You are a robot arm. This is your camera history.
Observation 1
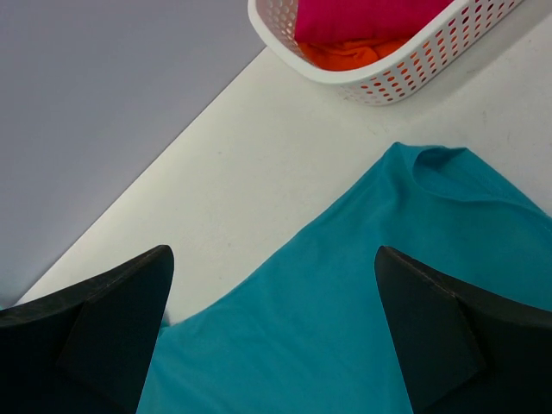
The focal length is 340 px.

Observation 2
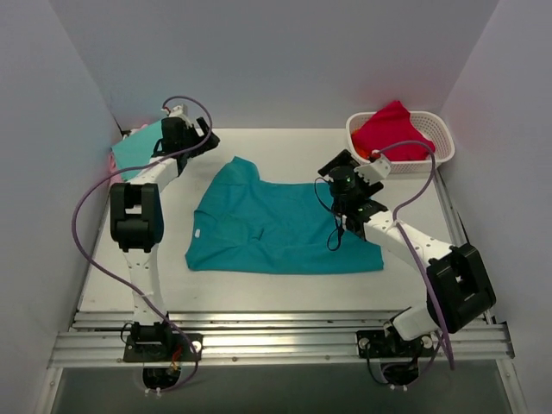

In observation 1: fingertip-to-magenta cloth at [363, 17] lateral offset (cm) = right: 8.9
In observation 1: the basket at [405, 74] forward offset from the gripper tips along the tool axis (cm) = 18.8
